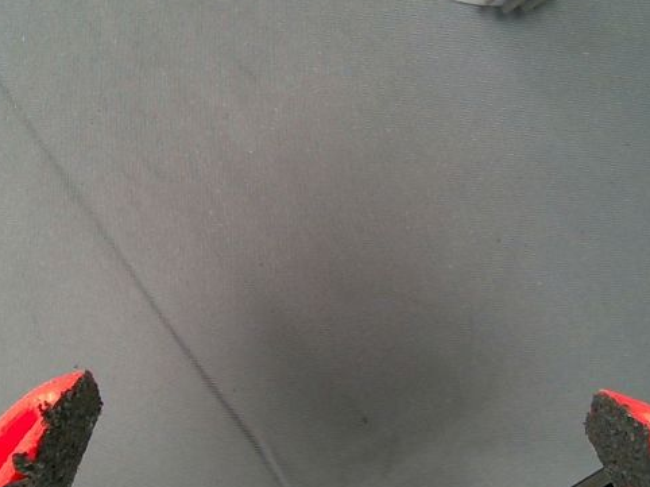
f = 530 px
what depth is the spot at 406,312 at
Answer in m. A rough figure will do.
0.23 metres

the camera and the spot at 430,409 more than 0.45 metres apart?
no

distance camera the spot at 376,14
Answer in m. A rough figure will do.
0.22 metres

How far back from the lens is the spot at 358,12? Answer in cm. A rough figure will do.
22 centimetres

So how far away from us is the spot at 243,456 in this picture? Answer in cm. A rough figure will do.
22 centimetres

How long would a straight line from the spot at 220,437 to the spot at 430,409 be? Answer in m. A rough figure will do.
0.09 metres

